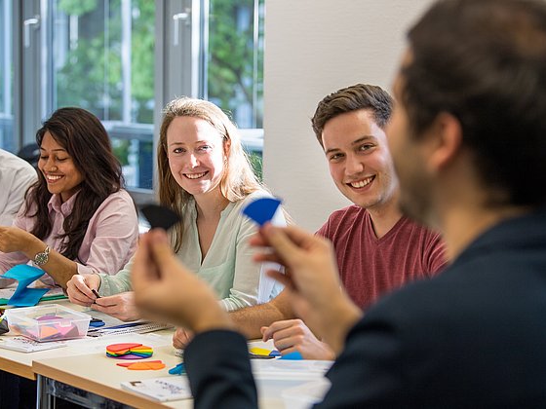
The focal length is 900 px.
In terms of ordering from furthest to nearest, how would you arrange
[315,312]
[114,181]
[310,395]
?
1. [114,181]
2. [310,395]
3. [315,312]

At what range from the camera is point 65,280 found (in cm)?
302

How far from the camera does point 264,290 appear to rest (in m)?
2.74

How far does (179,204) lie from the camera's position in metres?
2.97

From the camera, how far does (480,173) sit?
2.95 ft

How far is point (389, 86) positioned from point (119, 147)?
2.27 metres

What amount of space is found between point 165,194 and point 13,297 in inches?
23.4

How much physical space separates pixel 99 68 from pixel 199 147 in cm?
245

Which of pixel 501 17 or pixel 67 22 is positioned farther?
pixel 67 22

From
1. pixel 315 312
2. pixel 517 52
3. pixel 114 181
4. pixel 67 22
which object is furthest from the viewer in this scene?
pixel 67 22

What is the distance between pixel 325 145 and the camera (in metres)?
2.49

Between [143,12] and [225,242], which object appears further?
[143,12]

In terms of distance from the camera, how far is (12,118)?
571 cm

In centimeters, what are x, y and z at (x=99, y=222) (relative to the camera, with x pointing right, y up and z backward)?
(-61, -6, -320)

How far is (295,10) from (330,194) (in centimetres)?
72

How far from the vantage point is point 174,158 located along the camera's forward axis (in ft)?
9.40

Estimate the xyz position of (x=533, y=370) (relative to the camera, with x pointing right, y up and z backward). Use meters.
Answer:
(0.25, -0.16, -0.86)

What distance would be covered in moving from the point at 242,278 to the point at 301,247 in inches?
62.0

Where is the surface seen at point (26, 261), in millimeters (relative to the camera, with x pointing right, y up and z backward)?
(-930, -215, -3401)

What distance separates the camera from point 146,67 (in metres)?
4.83

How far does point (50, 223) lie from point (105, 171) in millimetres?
286

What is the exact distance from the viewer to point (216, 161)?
9.30 ft

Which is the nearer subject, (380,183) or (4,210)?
(380,183)
